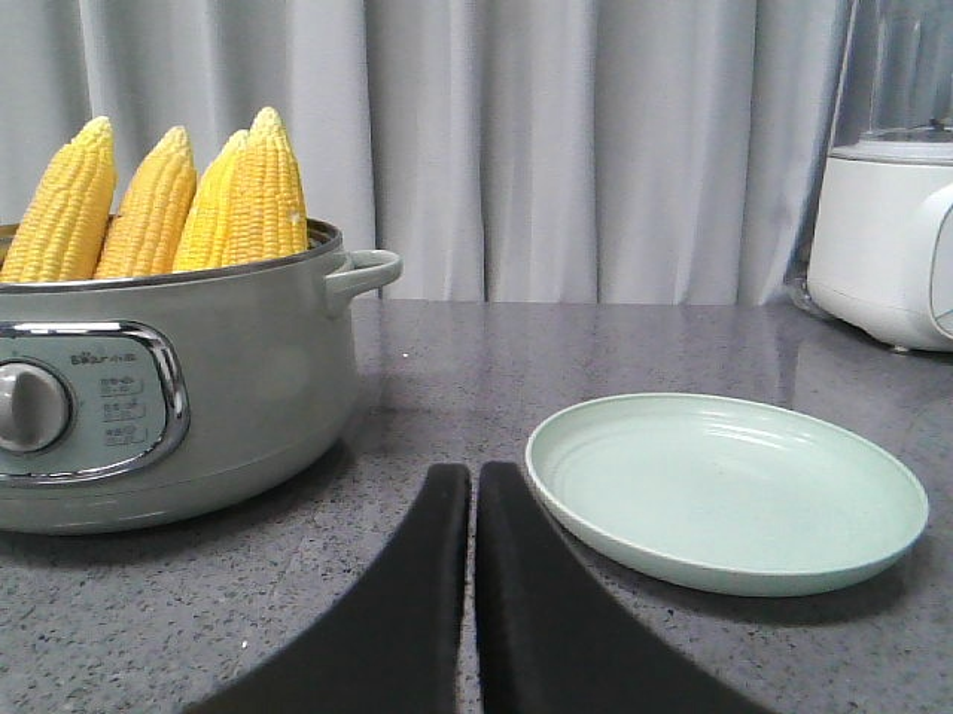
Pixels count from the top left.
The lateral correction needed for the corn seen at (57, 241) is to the left.
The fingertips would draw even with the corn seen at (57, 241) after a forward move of 0.34 metres.
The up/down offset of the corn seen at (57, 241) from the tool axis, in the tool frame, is 0.04 metres down.
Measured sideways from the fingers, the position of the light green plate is 0.13 metres to the right.
